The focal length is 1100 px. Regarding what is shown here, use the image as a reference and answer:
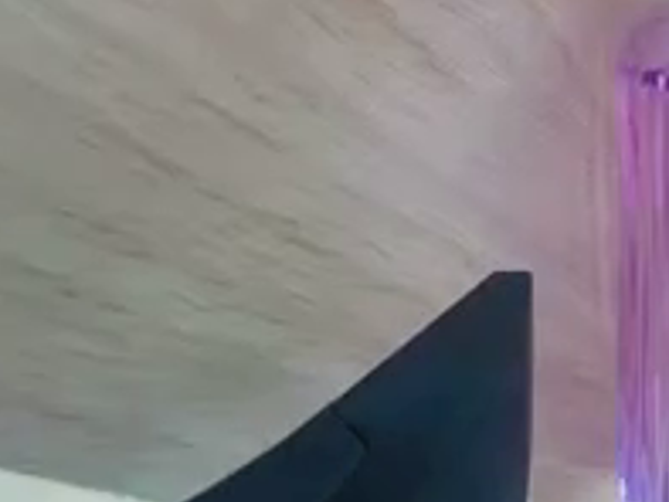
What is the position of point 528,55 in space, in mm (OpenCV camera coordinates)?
(22, -22, 124)

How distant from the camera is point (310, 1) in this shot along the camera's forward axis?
0.100 m

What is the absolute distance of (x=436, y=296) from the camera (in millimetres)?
120

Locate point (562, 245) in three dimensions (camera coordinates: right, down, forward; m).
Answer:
(0.029, -0.001, 0.137)

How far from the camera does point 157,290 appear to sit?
3.75 inches

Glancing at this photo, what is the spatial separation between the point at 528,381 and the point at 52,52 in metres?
0.045

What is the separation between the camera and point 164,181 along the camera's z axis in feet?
0.307

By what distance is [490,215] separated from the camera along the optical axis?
12.4cm

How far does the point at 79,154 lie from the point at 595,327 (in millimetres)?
81

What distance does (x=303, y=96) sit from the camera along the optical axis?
101 millimetres

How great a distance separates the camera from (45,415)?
0.091 m

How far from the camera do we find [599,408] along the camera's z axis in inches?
5.89

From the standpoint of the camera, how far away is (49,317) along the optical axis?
0.293 feet

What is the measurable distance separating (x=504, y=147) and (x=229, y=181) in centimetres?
3.8

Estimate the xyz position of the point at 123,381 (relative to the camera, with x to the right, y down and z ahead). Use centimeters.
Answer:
(-1.6, 1.0, 9.5)
